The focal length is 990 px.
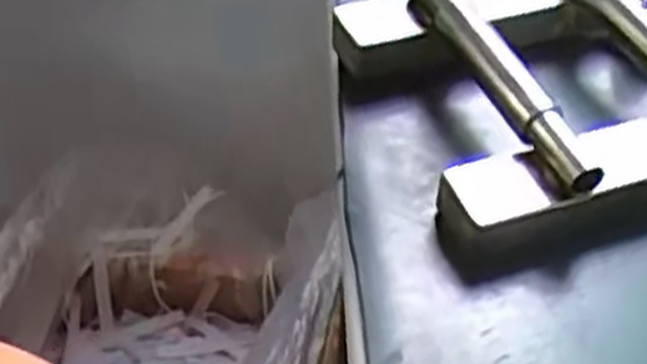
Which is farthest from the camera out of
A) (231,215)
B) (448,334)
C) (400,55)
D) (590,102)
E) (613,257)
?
(231,215)

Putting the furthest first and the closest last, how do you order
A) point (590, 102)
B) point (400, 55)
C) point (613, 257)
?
point (590, 102), point (400, 55), point (613, 257)

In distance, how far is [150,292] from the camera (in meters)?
1.049

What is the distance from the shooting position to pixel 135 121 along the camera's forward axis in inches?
38.52

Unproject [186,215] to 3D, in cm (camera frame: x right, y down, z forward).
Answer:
(-15.5, 3.8, 113.7)

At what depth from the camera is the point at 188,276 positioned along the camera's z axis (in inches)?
40.64

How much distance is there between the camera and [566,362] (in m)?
0.427

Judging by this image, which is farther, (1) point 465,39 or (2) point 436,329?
(1) point 465,39

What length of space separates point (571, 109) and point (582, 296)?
0.625ft

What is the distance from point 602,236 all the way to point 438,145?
10.4 centimetres

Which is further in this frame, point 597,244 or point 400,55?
point 400,55

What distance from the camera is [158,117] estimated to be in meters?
0.971

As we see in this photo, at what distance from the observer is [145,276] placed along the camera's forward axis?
3.423 ft

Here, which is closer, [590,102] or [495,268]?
[495,268]

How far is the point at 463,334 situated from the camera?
431mm

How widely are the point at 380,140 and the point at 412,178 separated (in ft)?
0.136

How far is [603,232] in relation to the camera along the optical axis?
47.8cm

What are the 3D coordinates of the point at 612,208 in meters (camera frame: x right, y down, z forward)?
(0.141, 0.013, 0.479)

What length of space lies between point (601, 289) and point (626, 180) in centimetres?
5.8

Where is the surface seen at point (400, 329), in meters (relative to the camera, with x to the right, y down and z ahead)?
(0.034, 0.065, 0.433)

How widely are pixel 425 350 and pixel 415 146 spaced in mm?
133

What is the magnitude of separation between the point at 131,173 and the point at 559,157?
671 mm

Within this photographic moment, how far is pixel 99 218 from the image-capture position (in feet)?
3.256
